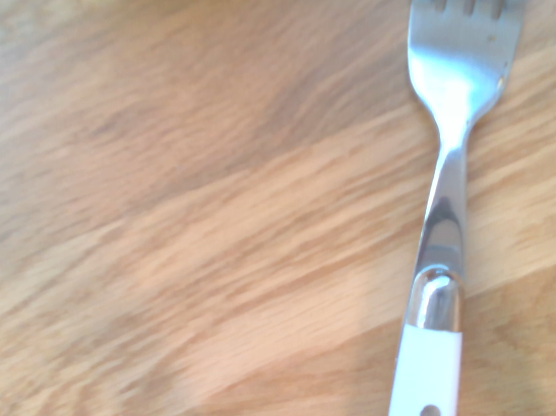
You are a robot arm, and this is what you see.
i need the depth for the fork near (439,268)
Measure in cm.
Answer: Roughly 14.4 centimetres.
Please report the distance between the lens and the point at (249,143). Measure in cm.
Answer: Roughly 15.1 centimetres.
I'd like the distance from the camera to the point at (95,333). Measure in cm.
Answer: Roughly 15.0 centimetres.
Does the point at (106,167) lie beyond 8.5 centimetres of the camera? (yes/no)
Answer: Yes.
What's the distance from my viewpoint to the point at (473,42)? Measure in cm.
Answer: Roughly 14.8 centimetres.
depth of the point at (536,348)
Measure in cm.
Answer: Roughly 15.3 centimetres.
